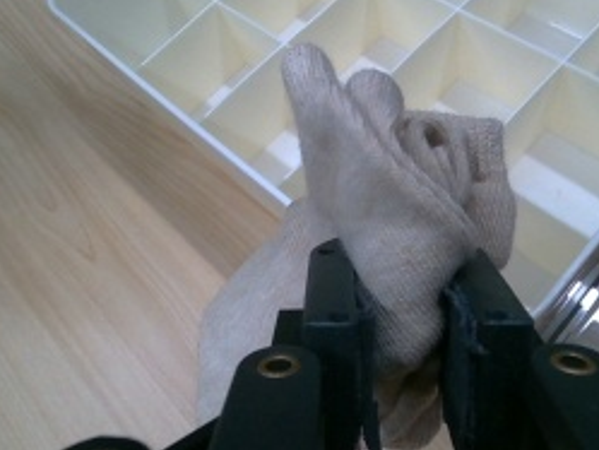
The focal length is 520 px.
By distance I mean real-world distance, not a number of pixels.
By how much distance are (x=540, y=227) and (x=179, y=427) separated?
0.19 m

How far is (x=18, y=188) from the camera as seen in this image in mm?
342

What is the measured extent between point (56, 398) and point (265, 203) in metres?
0.14

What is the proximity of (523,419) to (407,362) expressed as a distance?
2.0cm

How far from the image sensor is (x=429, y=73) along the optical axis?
26.5cm

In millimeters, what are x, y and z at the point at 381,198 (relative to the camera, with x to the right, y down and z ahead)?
(13, -4, 81)

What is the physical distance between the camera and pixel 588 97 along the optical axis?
0.724ft

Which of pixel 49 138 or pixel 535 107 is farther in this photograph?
pixel 49 138

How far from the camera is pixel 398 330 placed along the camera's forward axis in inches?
3.15

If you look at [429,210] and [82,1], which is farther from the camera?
[82,1]

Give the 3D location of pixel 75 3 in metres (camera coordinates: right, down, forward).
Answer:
(-0.119, -0.118, 0.295)

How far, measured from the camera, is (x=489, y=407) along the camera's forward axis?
0.07m

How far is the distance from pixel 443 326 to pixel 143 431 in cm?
21.2

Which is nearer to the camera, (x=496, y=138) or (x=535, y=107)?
(x=496, y=138)

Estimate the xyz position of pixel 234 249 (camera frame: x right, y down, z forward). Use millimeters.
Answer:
(-33, 13, 281)

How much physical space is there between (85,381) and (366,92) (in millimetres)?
243

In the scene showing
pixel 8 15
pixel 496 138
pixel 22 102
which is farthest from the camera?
pixel 8 15

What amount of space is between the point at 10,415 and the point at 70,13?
0.21m

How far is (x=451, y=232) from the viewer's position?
3.14 inches

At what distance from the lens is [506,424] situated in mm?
69

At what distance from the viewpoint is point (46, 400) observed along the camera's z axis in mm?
273

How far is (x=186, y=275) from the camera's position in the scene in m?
0.28

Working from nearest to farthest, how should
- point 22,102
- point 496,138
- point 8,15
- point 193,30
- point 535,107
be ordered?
point 496,138 → point 535,107 → point 193,30 → point 22,102 → point 8,15
